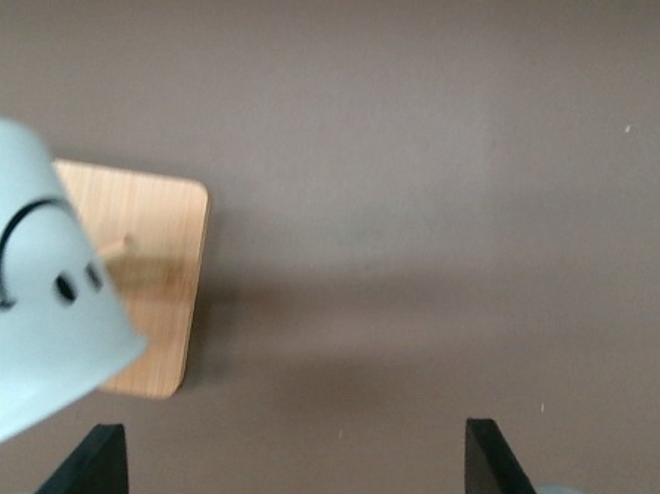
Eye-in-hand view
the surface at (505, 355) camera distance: 17 inches
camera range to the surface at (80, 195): 17 inches
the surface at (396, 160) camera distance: 17 inches
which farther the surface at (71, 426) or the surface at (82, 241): the surface at (71, 426)
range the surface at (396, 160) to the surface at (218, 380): 8 inches
